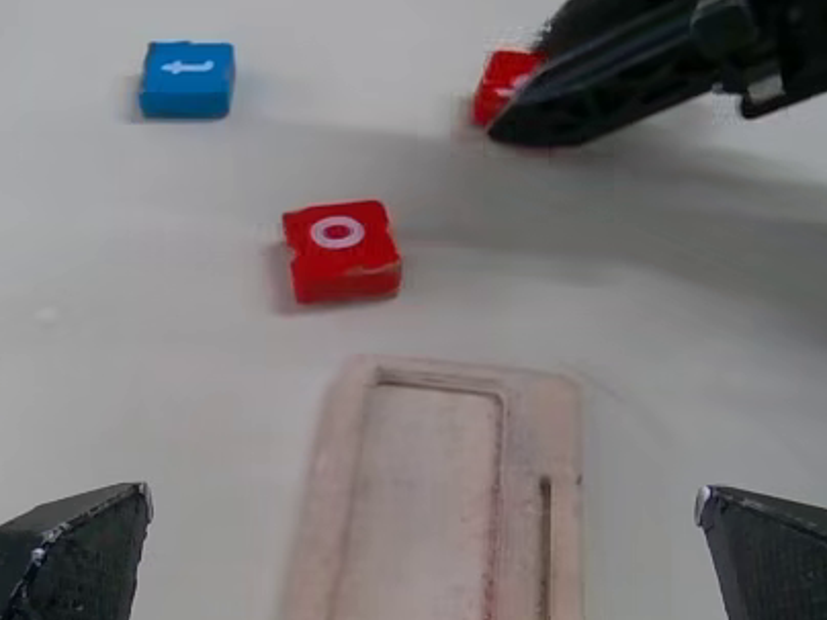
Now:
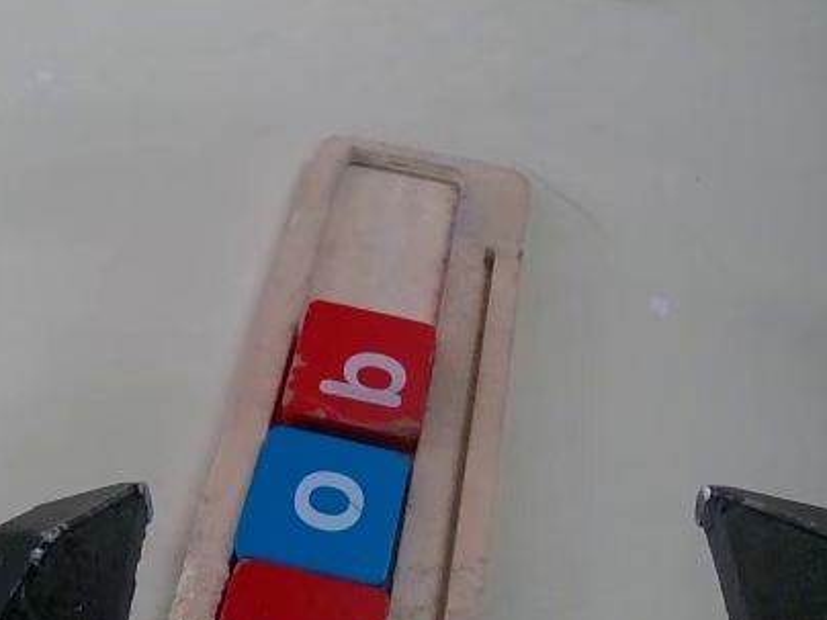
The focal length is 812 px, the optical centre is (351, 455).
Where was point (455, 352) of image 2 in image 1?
[518, 609]
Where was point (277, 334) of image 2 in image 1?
[312, 610]
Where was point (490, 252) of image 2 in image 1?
[545, 479]
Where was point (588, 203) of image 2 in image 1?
[646, 403]
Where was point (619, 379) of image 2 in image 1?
out of view
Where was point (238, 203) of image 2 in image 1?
[259, 442]
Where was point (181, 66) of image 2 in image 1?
[190, 288]
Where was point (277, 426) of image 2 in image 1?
out of view
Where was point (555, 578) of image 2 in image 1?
out of view
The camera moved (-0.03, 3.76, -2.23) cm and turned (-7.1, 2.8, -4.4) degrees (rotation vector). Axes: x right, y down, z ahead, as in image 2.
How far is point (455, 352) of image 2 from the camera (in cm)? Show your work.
In image 1: (518, 609)
Lens distortion: small
Without the rotation = (518, 609) rotated by (7.1, -2.8, 4.4) degrees = (466, 516)
Parallax in y = 516 - 352 = 164 px
Pixels from centre = 516 - 455 = 61 px
Depth = (focal length · move down - pixels from centre · move ahead) / parallax = (812 · 3.76 - 61 · (-2.23)) / 164 = (3053.12 - (-136.03)) / 164 = 3189.15 / 164 = 19.4 cm
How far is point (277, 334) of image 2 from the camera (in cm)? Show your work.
In image 1: (312, 610)
Lens distortion: small
Without the rotation = (312, 610) rotated by (7.1, -2.8, 4.4) degrees = (265, 503)
Parallax in y = 503 - 334 = 169 px
Pixels from centre = 503 - 455 = 48 px
Depth = (focal length · move down - pixels from centre · move ahead) / parallax = (812 · 3.76 - 48 · (-2.23)) / 169 = (3053.12 - (-107.04)) / 169 = 3160.16 / 169 = 18.7 cm
